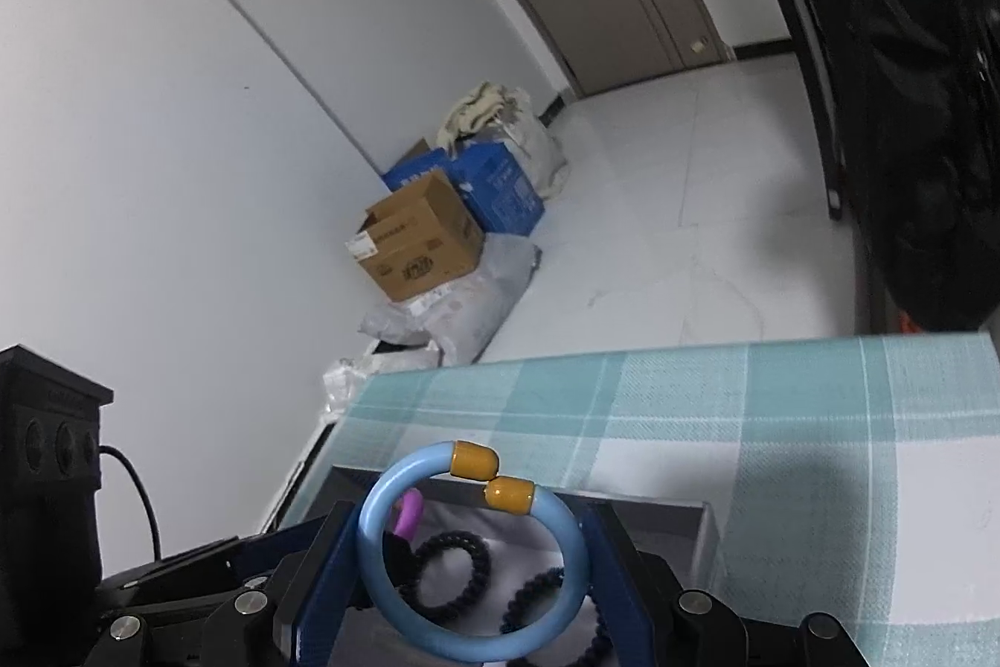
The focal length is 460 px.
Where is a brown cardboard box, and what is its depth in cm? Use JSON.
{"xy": [420, 238], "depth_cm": 101.7}
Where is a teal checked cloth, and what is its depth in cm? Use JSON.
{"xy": [858, 470], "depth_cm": 13.2}
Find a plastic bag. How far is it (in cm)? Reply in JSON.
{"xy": [461, 313], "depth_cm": 101.5}
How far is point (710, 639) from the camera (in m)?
0.062
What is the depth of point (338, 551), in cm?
9.2
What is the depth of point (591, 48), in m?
1.739
